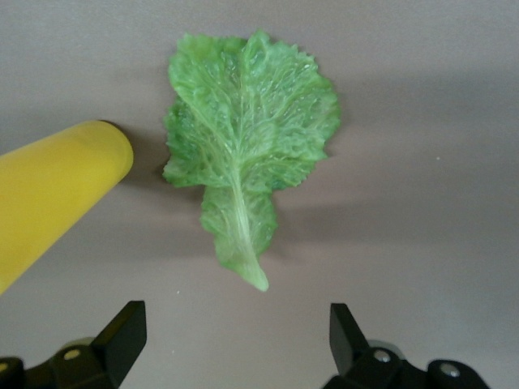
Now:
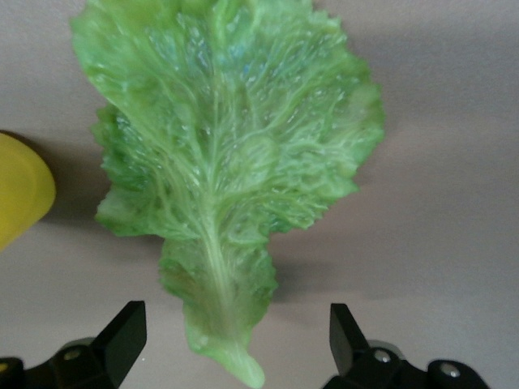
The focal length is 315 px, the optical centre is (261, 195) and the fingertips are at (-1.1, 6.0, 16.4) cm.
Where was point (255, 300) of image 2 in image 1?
[263, 233]
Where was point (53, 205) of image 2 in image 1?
[129, 171]
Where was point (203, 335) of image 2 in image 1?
[229, 253]
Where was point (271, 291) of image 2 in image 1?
[273, 228]
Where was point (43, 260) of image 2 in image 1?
[116, 212]
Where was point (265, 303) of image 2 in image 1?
[269, 235]
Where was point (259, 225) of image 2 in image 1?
[266, 182]
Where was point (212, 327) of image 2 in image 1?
[235, 246]
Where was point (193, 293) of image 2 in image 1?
[223, 225]
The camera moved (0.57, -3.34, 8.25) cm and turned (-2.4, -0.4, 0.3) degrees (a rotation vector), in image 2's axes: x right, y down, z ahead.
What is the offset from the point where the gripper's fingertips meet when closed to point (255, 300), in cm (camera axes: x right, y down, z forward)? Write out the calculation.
Match in image 1: (263, 233)
Lens distortion: small
With the camera's turn undone = (263, 233) rotated by (2.4, 0.4, -0.3) degrees = (265, 220)
Disparity in y = 220 - 300 = -80 px
Pixels from centre = 220 - 195 = 25 px
Depth = (focal length * move down - pixels from centre * move ahead) / disparity = (315 * (-3.34) - 25 * 8.25) / (-80) = (-1052.1 - 206.25) / (-80) = -1258.35 / (-80) = 15.7 cm
Right of the camera = (x - centre x) * depth / focal length = (255 - 261) * 15.7 / 315 = -0.3 cm
Down from the camera = (y - centre y) * depth / focal length = (300 - 195) * 15.7 / 315 = 5.2 cm
From the fingertips = (right, down, depth) - fingertips = (-0.3, 5.2, 15.7) - (-1.1, 6.0, 16.4) = (0.8, -0.8, -0.7) cm
If I closed now, would that point be between the fingertips? yes
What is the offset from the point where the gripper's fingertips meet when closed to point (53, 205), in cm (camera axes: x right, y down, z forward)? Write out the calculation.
Match in image 1: (129, 171)
Lens distortion: small
With the camera's turn undone = (129, 171) rotated by (2.4, 0.4, -0.3) degrees = (131, 158)
Disparity in x = 131 - 53 = 78 px
Pixels from centre = 131 - 261 = -130 px
Depth = (focal length * move right - pixels from centre * move ahead) / disparity = (315 * 0.57 - (-130) * 8.25) / 78 = (179.55 - (-1072.5)) / 78 = 1252.05 / 78 = 16.1 cm
Right of the camera = (x - centre x) * depth / focal length = (53 - 261) * 16.1 / 315 = -10.6 cm
Down from the camera = (y - centre y) * depth / focal length = (205 - 195) * 16.1 / 315 = 0.5 cm
From the fingertips = (right, down, depth) - fingertips = (-10.6, 0.5, 16.1) - (-1.1, 6.0, 16.4) = (-9.5, -5.5, -0.3) cm
If I closed now, would that point be between the fingertips? no
